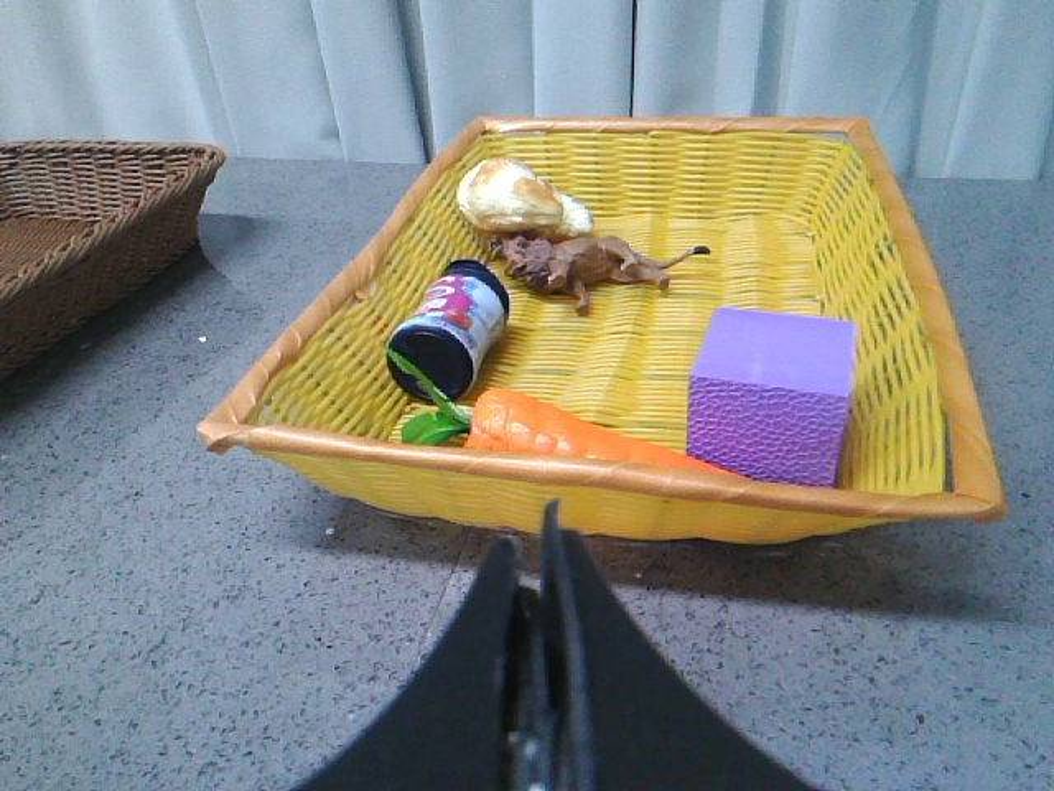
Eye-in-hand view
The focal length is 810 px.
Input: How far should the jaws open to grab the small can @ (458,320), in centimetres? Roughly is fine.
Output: Approximately 4 centimetres.
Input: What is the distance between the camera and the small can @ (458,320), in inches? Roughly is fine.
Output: Approximately 16 inches.
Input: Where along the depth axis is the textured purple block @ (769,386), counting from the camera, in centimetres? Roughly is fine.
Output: Approximately 31 centimetres.
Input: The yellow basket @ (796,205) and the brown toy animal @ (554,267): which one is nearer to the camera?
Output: The brown toy animal.
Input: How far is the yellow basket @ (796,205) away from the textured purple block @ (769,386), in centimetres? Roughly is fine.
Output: Approximately 31 centimetres.
